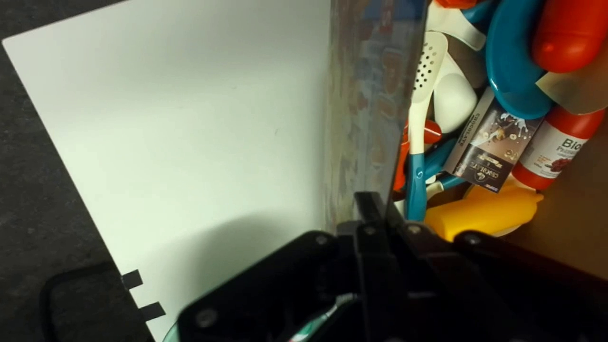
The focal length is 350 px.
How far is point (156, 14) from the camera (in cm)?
31.4
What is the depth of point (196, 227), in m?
0.366
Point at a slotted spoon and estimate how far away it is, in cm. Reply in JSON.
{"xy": [417, 143], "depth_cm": 27.9}
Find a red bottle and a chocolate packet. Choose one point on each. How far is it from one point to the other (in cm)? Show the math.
Red bottle: at (553, 149), depth ≈ 26.5 cm
Chocolate packet: at (498, 144), depth ≈ 27.1 cm
Offset across the image ≈ 3.9 cm
Depth offset = 27.1 − 26.5 = 0.6 cm
Distance = √(offset across the image² + depth offset²) = √(3.9² + 0.6²) = 3.9 cm
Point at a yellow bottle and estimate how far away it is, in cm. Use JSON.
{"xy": [484, 214], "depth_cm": 28.4}
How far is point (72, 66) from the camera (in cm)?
31.6
